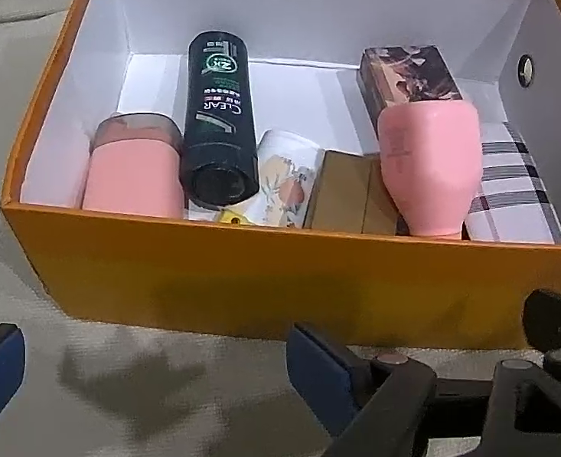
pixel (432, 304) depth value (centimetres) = 25.4
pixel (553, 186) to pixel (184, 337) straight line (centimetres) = 24.5
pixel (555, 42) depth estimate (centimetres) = 32.3
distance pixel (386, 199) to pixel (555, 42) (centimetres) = 16.8
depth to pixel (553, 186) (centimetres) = 33.6
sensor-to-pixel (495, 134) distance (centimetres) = 30.0
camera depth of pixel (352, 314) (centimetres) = 26.5
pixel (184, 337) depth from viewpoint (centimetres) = 29.6
